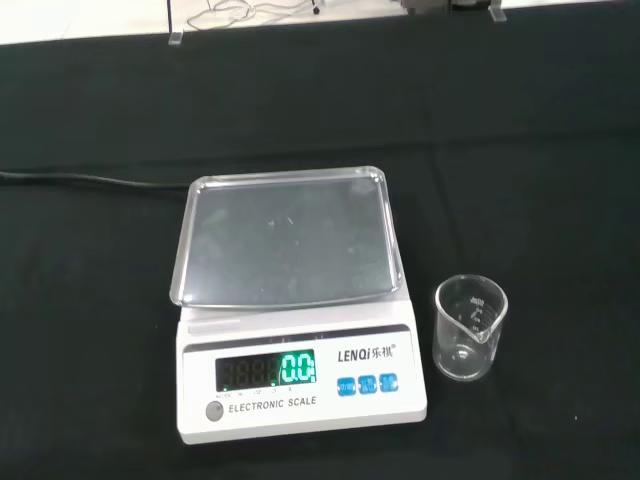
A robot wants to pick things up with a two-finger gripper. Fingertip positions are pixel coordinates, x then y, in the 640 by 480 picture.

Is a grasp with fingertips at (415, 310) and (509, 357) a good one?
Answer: Yes

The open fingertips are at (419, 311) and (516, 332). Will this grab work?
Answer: Yes

